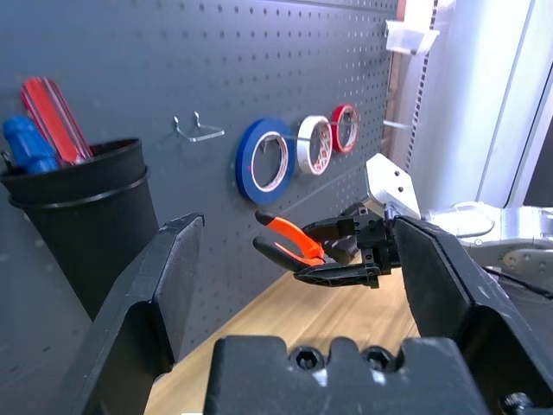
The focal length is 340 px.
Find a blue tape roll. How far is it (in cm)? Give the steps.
Location: (262, 194)
Edges: (266, 118), (266, 203)
Size in pixels = 203 − 118 = 85 px
Physical size ≈ 11.3 cm
Depth = focal length × physical size ÷ size in pixels = 340 × 11.3 ÷ 85 = 45.2 cm
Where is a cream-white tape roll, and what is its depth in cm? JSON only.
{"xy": [314, 123], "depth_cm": 49.9}
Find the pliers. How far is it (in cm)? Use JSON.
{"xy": [371, 231], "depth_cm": 34.3}
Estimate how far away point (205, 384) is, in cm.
41.0
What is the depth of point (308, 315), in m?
0.51
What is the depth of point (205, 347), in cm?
45.8
